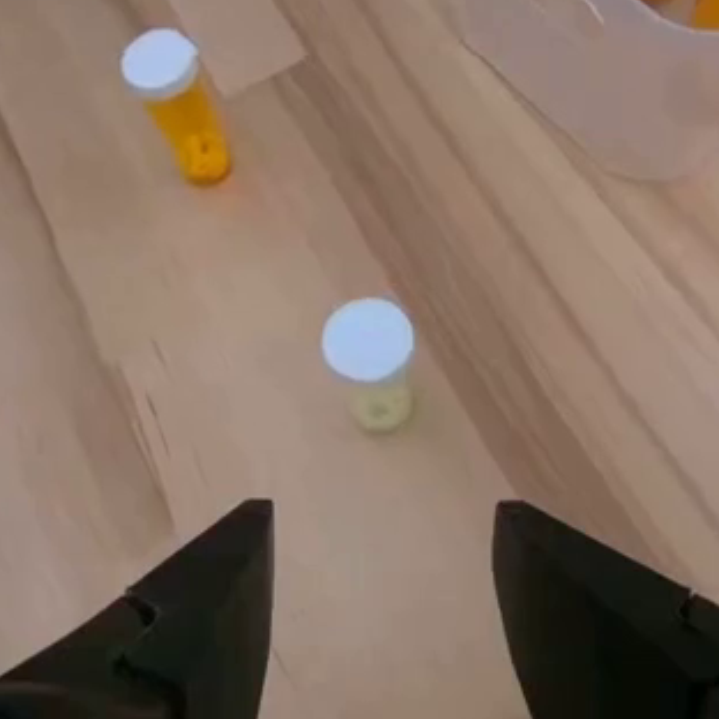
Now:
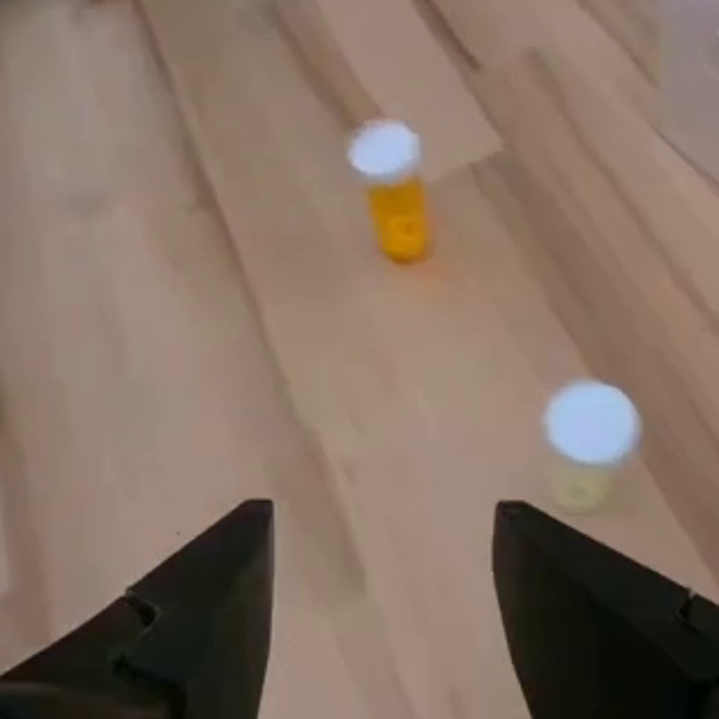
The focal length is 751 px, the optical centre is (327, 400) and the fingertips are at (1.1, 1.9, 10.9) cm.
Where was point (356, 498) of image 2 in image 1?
[160, 434]
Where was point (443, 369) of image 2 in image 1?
[248, 294]
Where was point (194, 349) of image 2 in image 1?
out of view
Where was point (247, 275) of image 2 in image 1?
[42, 205]
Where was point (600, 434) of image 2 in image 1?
[377, 351]
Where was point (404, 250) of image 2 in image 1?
[205, 171]
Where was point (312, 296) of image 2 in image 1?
[111, 224]
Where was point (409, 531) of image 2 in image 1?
[217, 463]
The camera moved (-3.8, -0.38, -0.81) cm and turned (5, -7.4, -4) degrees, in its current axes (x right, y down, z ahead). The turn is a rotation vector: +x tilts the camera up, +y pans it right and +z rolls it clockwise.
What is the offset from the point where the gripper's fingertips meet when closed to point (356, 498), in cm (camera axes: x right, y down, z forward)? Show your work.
Same point in image 1: (160, 434)
Lens distortion: small
With the camera's turn undone = (160, 434) rotated by (-5, 7.4, 4) degrees = (254, 491)
Disparity in x = 254 - 356 = -102 px
Pixels from centre = 254 - 327 = -73 px
Depth = (focal length * move right - pixels from centre * move ahead) / disparity = (751 * (-3.8) - (-73) * (-0.81)) / (-102) = (-2853.8 - 59.13) / (-102) = -2912.93 / (-102) = 28.6 cm
Right of the camera = (x - centre x) * depth / focal length = (356 - 327) * 28.6 / 751 = 1.1 cm
Down from the camera = (y - centre y) * depth / focal length = (498 - 400) * 28.6 / 751 = 3.7 cm
From the fingertips = (right, down, depth) - fingertips = (1.1, 3.7, 28.6) - (1.1, 1.9, 10.9) = (0.0, 1.8, 17.7) cm
Between the fingers? no
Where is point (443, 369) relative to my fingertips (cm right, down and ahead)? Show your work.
Same point in image 1: (248, 294)
Lens distortion: small
With the camera's turn undone = (248, 294) rotated by (-5, 7.4, 4) degrees = (351, 359)
Disparity in x = 351 - 443 = -92 px
Pixels from centre = 351 - 327 = 24 px
Depth = (focal length * move right - pixels from centre * move ahead) / disparity = (751 * (-3.8) - 24 * (-0.81)) / (-92) = (-2853.8 - (-19.44)) / (-92) = -2834.36 / (-92) = 30.8 cm
Right of the camera = (x - centre x) * depth / focal length = (443 - 327) * 30.8 / 751 = 4.8 cm
Down from the camera = (y - centre y) * depth / focal length = (369 - 400) * 30.8 / 751 = -1.3 cm
From the fingertips = (right, down, depth) - fingertips = (4.8, -1.3, 30.8) - (1.1, 1.9, 10.9) = (3.7, -3.2, 19.9) cm
Between the fingers? no
